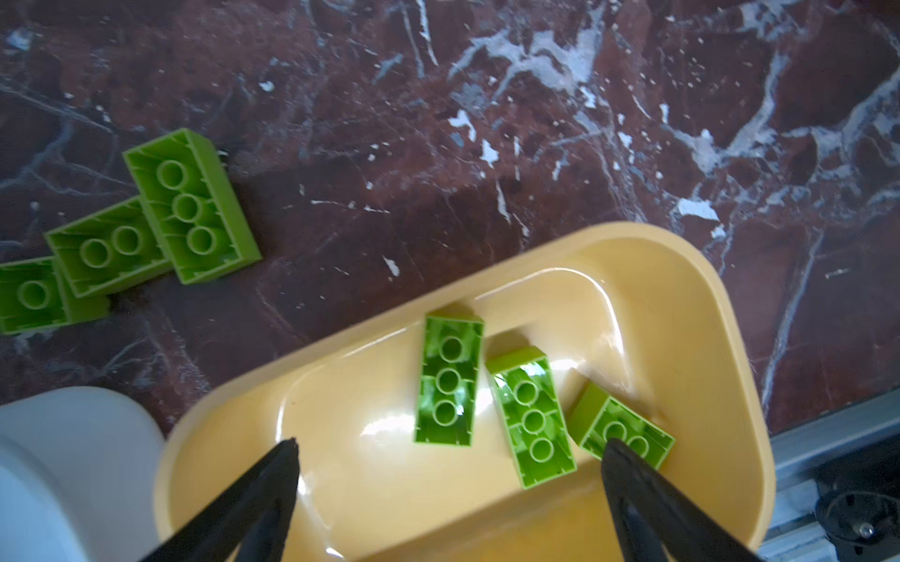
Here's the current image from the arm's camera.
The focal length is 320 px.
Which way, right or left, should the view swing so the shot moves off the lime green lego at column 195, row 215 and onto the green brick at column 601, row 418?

right

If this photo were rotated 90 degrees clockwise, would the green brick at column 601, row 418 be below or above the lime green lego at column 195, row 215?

below

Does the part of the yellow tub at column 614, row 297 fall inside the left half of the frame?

no

